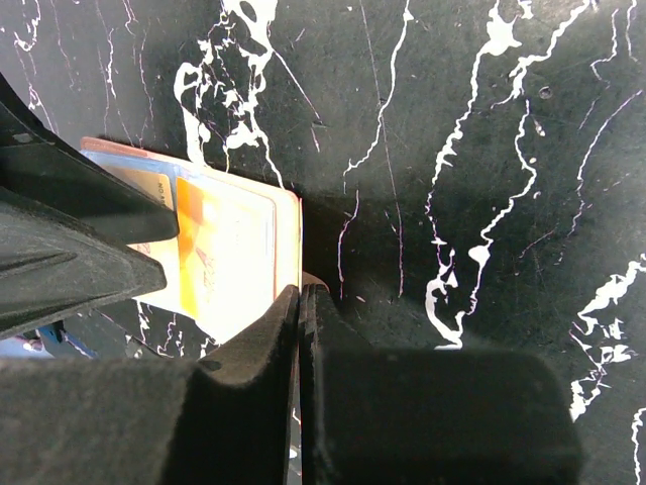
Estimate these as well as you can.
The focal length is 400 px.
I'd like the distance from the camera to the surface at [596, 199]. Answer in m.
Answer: approximately 0.116 metres
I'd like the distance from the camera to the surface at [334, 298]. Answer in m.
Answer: approximately 0.185 metres
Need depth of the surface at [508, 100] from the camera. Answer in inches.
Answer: approximately 4.6 inches
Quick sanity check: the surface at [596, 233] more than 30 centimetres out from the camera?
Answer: nope
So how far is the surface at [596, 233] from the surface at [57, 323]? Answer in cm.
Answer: approximately 45.9 centimetres
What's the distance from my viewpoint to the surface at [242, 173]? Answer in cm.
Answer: approximately 18.6 centimetres
